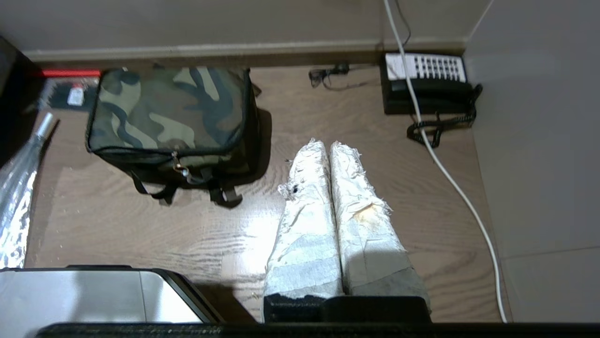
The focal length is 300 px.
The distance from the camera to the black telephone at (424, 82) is 70.6 cm.
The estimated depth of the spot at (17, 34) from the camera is 74.3 cm.
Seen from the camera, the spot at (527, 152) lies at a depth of 54.8 cm.
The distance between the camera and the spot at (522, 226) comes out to 56.5 cm.
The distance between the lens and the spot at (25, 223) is 70.7 cm.
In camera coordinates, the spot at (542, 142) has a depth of 51.1 cm.
